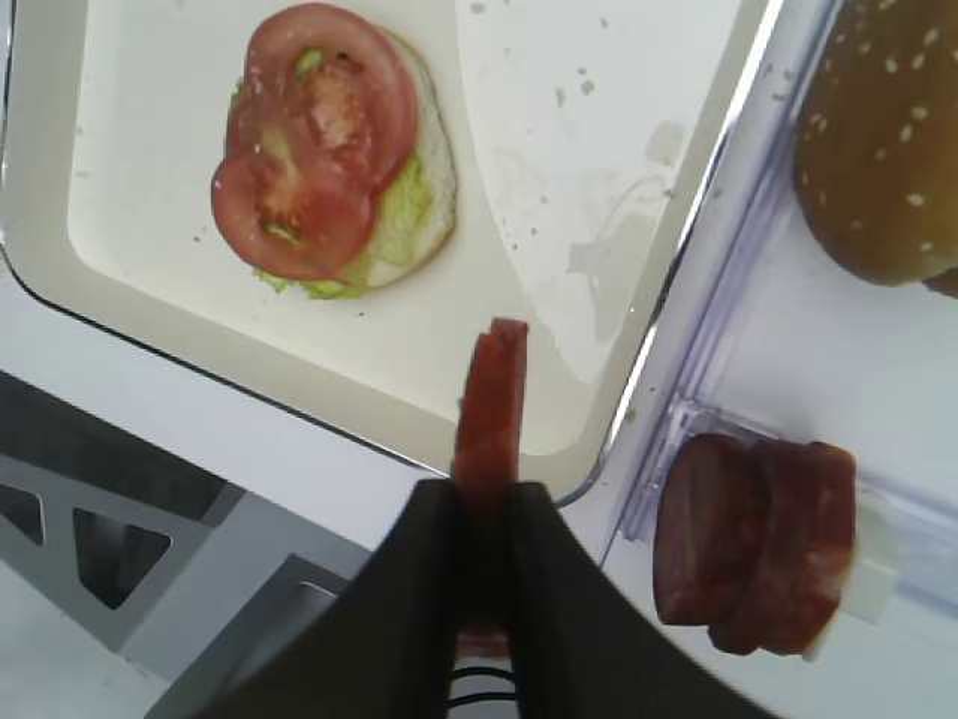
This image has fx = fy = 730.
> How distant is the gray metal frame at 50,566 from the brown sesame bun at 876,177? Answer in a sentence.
The estimated distance from the gray metal frame at 50,566 to the brown sesame bun at 876,177 is 47.5 cm.
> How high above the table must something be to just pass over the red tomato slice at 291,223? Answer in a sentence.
The top of the red tomato slice at 291,223 is 3.0 cm above the table.
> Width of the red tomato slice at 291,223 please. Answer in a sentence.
The estimated width of the red tomato slice at 291,223 is 3.7 cm.
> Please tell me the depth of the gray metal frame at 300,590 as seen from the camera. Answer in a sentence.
Judging by eye, the gray metal frame at 300,590 is 51.0 cm from the camera.
